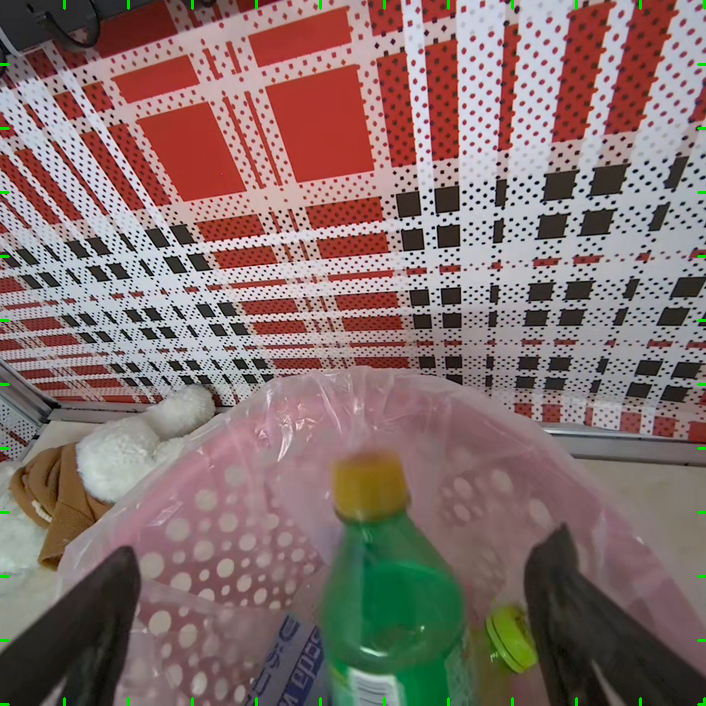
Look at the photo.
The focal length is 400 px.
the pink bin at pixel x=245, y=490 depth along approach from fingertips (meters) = 0.116
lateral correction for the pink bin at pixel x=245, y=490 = left
